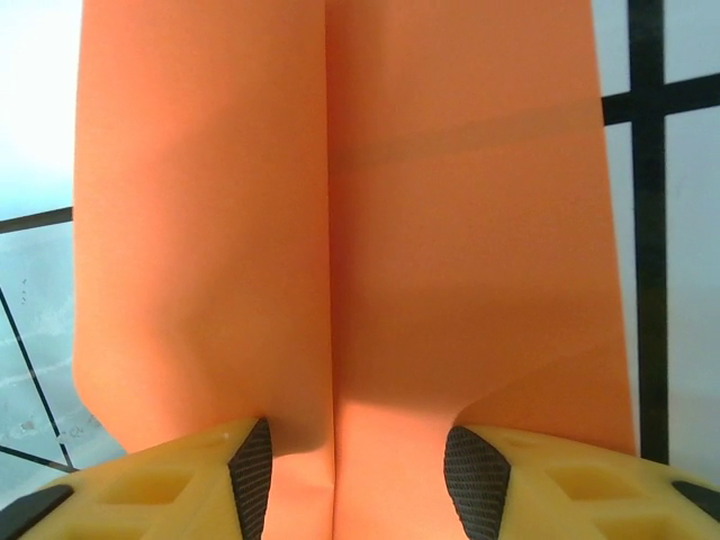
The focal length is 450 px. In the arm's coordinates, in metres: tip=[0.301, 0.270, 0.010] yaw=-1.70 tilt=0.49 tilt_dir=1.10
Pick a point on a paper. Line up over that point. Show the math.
Paper: pixel (448, 252)
Spot straight below the gripper: (369, 438)
Offset right in the picture ≈ 0.015 m
Offset up in the picture ≈ 0.042 m
Picture right, in the arm's axes = (cos(yaw), sin(yaw)) = (cos(-1.70), sin(-1.70)) = (-0.129, -0.992)
Picture up, in the arm's axes = (-sin(yaw), cos(yaw)) = (0.992, -0.129)
Move = offset right × picture right + offset up × picture up = 0.015 × (-0.129, -0.992) + 0.042 × (0.992, -0.129) = (0.040, -0.020) m
New position = tip + move = (0.301, 0.270) + (0.040, -0.020) = (0.341, 0.250) m
Distance to move = √(0.040² + (-0.020)²) = 0.045 m
Lined up before moving (within 0.02 m)? 0.045 ≥ 0.02, so no
